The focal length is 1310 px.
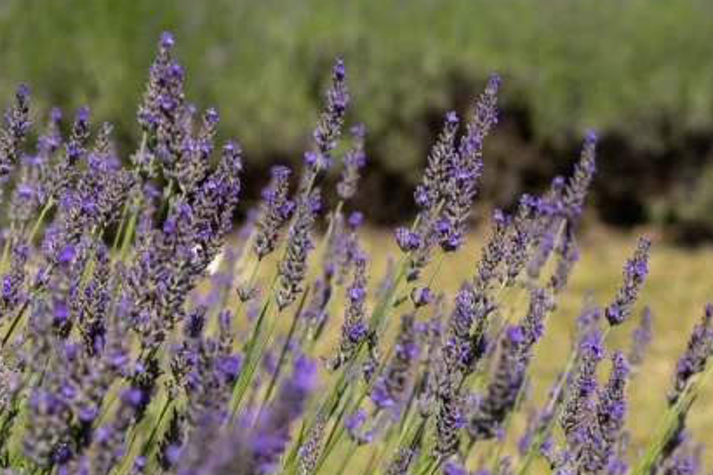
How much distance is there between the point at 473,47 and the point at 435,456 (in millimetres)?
5436

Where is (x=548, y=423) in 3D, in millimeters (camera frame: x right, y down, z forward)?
(384, 374, 2677)

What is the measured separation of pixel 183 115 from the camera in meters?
2.04

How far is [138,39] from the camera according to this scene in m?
6.62

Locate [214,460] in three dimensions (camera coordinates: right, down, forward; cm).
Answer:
(-12, 19, 111)

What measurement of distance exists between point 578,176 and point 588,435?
57 centimetres

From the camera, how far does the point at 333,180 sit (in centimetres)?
699

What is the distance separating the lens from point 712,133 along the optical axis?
706cm

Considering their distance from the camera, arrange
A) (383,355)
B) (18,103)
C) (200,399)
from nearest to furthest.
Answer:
(200,399) → (18,103) → (383,355)

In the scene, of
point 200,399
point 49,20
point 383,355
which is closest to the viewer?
point 200,399

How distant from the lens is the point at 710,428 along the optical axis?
529cm

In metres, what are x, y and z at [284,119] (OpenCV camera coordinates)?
(-0.37, -0.61, 6.77)

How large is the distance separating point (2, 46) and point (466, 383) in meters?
4.52

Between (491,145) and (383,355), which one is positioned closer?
(383,355)

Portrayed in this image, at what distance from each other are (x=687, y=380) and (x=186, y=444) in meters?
1.02

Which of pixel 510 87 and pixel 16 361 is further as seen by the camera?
pixel 510 87

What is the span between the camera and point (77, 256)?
183 centimetres

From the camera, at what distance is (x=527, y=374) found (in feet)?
8.22

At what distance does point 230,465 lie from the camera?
3.61 feet

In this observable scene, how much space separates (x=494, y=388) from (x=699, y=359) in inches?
24.4

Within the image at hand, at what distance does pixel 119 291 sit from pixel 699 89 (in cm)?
539

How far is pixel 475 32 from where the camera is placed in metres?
7.31

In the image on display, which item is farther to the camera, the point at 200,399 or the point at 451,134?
the point at 451,134
